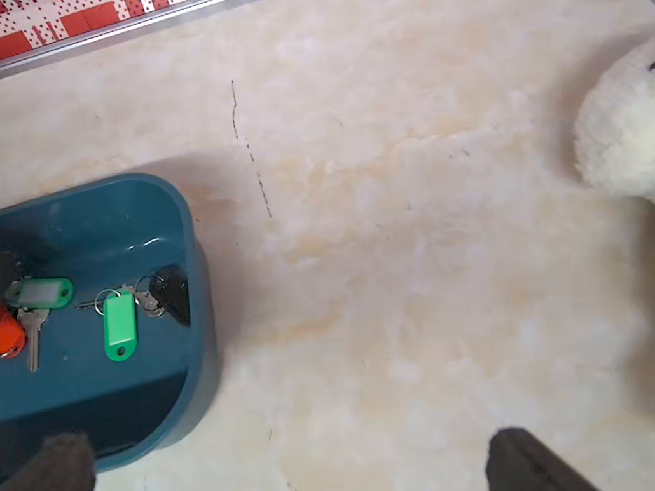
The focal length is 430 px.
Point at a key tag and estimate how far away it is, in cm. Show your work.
Location: (118, 305)
Edges: (112, 291), (126, 358)
Size in pixels = √((126 − 112)² + (358 − 291)²) = 68 px
Physical size ≈ 4.8 cm
Distance = focal length × physical size ÷ size in pixels = 430 × 4.8 ÷ 68 = 30.4 cm
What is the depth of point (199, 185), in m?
0.358
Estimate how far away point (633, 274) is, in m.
0.266
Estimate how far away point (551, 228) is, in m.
0.289
